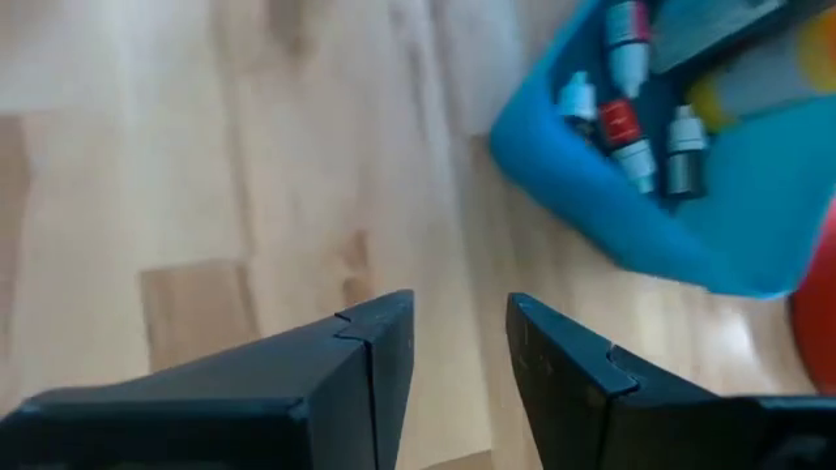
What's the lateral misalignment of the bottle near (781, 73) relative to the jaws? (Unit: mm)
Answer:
That's 142 mm to the right.
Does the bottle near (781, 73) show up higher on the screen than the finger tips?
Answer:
Yes.
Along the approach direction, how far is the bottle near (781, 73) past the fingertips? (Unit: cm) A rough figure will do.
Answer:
The bottle near (781, 73): 10 cm.
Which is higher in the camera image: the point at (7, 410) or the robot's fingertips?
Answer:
In the camera image, the robot's fingertips appear higher than the point at (7, 410).
